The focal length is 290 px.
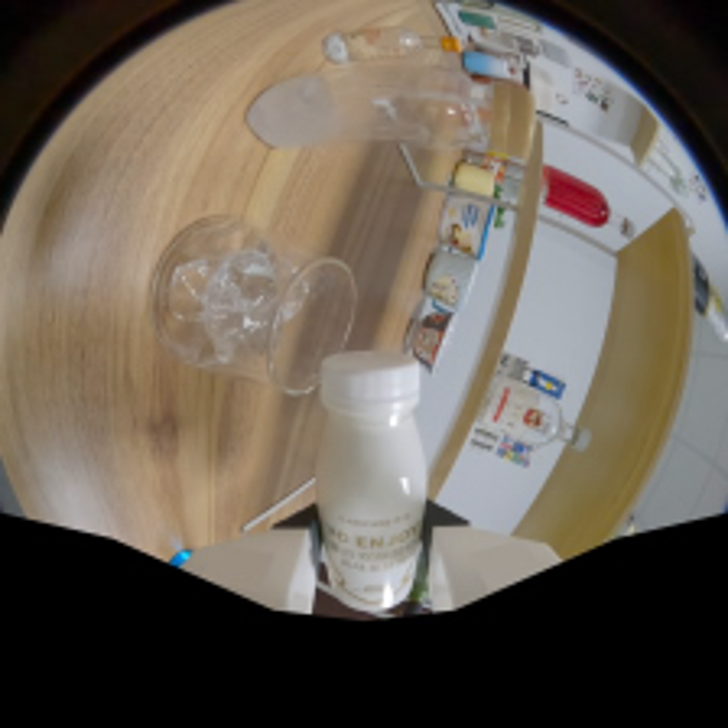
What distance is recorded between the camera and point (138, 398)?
11.8 cm

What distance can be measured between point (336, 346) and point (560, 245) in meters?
2.215

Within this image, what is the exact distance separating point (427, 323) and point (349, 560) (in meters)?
0.519

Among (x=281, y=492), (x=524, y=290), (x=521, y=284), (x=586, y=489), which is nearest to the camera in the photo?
(x=521, y=284)

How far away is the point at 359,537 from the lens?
95 mm

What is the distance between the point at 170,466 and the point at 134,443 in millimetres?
39

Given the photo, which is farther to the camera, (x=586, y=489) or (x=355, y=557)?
(x=586, y=489)

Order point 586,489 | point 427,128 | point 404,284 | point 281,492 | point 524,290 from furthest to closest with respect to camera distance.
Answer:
point 524,290
point 404,284
point 281,492
point 586,489
point 427,128

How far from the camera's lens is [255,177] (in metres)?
0.133

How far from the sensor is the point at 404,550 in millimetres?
101

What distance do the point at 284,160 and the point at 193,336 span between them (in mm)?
130

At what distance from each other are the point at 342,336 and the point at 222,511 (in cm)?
21.2

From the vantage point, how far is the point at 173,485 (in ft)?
0.515

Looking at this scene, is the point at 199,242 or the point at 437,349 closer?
the point at 199,242

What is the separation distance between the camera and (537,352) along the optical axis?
1.717m

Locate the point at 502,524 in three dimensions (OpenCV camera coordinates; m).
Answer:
(1.125, 1.299, 1.849)

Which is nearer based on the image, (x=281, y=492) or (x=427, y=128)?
(x=427, y=128)

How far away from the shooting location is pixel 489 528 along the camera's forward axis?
1.889 meters

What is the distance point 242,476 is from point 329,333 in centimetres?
17.8

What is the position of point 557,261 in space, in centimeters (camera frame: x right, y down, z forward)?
(139.7, -75.6, 159.6)

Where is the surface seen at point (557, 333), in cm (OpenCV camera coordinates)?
(135.6, -23.1, 165.1)

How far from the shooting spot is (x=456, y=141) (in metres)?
0.089

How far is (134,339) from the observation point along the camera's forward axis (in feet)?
0.351
